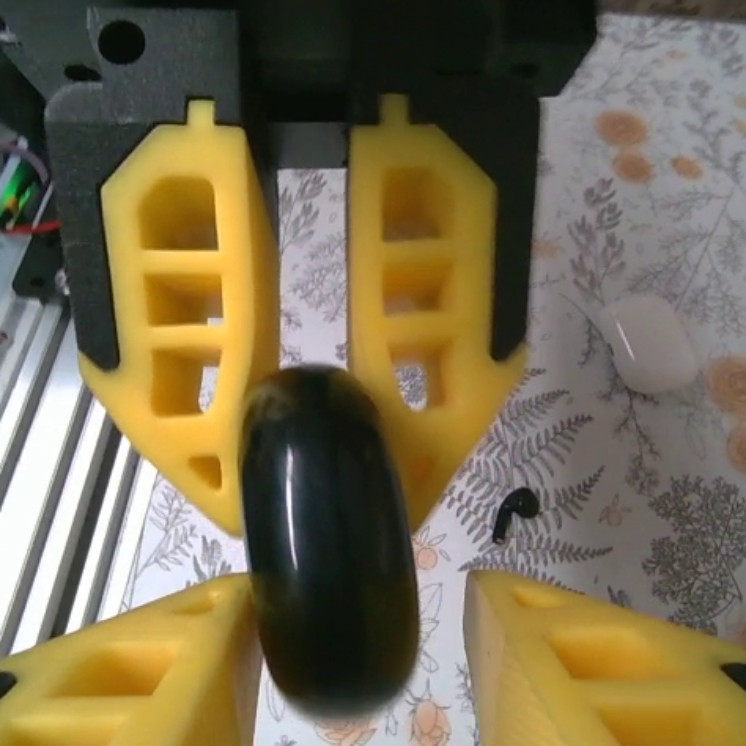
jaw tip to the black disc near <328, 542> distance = 3 cm
